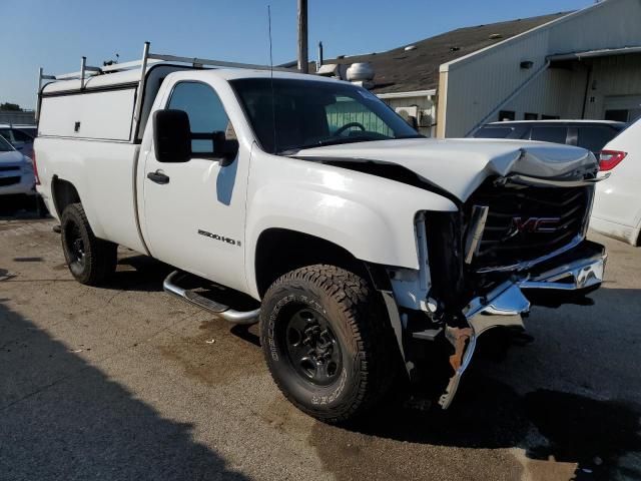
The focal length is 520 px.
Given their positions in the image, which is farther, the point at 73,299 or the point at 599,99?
the point at 599,99

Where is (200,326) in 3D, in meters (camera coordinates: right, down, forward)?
(-1.05, 0.75, 4.56)

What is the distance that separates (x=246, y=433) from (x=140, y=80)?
3077mm

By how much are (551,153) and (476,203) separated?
563 millimetres

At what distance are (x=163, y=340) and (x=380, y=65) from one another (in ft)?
55.9

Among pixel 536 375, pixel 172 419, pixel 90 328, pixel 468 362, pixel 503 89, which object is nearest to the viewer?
pixel 468 362

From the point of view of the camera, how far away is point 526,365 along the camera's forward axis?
3846mm

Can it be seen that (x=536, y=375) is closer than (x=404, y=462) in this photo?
No

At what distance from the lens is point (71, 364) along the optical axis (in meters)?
3.83

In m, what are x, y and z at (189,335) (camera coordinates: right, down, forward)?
(-1.10, 0.79, 4.37)

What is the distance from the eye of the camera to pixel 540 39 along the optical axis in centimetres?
1562

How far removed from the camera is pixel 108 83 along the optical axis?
4969mm

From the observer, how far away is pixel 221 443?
288cm

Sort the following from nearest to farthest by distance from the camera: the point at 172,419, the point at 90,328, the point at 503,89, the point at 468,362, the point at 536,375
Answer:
1. the point at 468,362
2. the point at 172,419
3. the point at 536,375
4. the point at 90,328
5. the point at 503,89

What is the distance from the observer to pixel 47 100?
613 cm

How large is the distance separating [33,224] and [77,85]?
15.9 ft

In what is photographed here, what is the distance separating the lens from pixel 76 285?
573 cm

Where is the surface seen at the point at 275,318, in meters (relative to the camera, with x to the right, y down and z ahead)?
(-0.27, 0.47, 3.14)

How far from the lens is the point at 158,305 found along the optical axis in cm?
510

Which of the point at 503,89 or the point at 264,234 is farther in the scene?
the point at 503,89

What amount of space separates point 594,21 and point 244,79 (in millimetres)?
17668

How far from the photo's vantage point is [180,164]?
3.81m

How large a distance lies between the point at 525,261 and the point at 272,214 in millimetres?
1544
